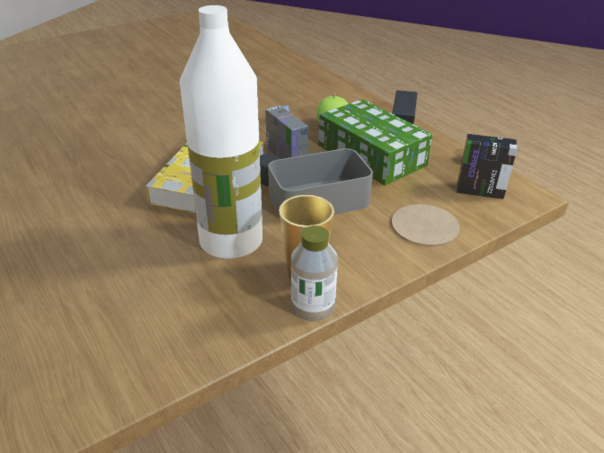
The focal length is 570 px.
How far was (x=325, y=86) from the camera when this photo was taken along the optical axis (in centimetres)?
120.9

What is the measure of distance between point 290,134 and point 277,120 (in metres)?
0.043

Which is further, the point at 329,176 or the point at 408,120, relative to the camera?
the point at 408,120

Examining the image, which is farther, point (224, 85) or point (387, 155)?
point (387, 155)

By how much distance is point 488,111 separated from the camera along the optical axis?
2492 millimetres

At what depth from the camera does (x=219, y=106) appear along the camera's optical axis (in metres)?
0.631

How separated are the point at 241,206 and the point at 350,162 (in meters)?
0.249

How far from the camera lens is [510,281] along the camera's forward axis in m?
1.627

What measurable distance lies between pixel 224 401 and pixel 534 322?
82.3cm

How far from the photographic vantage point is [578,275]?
1.652 m

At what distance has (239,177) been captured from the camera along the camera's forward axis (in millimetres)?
694

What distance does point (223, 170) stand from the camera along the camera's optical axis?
681mm

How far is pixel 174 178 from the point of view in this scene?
859mm

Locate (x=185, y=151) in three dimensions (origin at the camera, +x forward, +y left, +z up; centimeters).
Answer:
(92.3, 18.8, 12.1)

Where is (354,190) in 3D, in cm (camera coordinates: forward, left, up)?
(83.1, -7.6, 5.3)

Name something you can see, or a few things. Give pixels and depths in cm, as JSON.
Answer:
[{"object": "bottle", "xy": [223, 139], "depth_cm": 65.7}, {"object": "box", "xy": [486, 165], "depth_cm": 85.5}]

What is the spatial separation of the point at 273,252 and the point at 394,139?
11.09 inches

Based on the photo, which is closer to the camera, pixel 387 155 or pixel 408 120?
pixel 387 155
